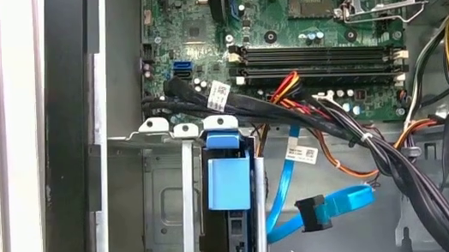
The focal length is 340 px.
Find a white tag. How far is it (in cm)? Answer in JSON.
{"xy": [218, 95], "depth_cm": 24.0}
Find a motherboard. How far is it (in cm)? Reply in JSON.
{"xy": [241, 12], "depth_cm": 31.0}
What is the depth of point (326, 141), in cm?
32.1
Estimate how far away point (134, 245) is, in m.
0.277
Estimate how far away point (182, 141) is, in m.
0.176
